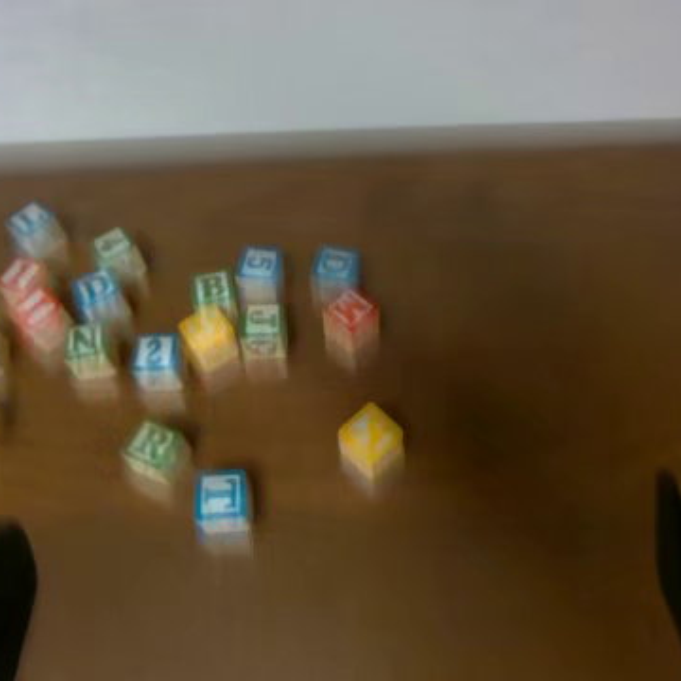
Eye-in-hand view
Which side of the frame, right or left, would you cut away to lose the yellow cube at [367, 436] while keeping the blue-topped cube at [220, 492]? Answer: right
If a cover slid in from the right edge of the image, would the blue-topped cube at [220, 492] be hidden before or after the yellow cube at [367, 436]? Answer: after
